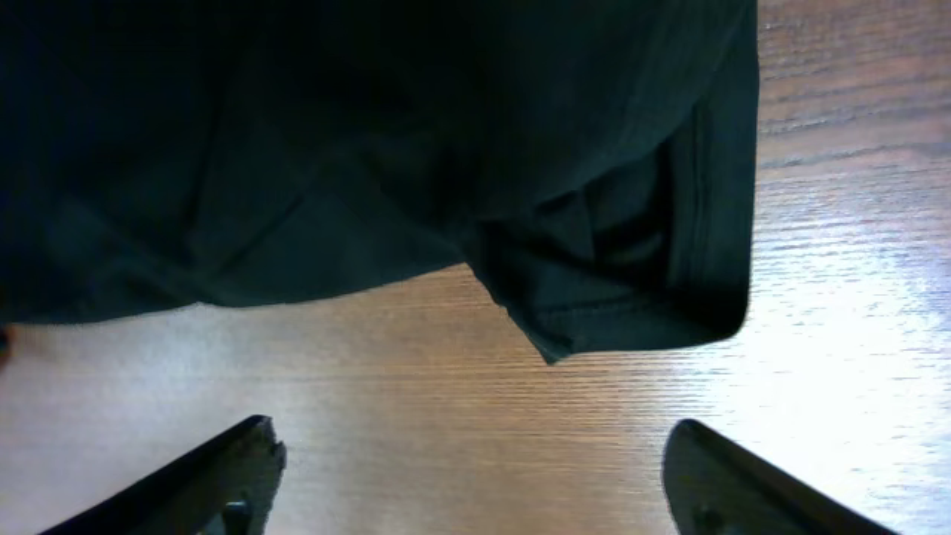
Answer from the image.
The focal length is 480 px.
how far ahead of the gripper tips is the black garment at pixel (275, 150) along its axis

~8.5 centimeters

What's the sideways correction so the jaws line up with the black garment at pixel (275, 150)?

6.4 centimeters left

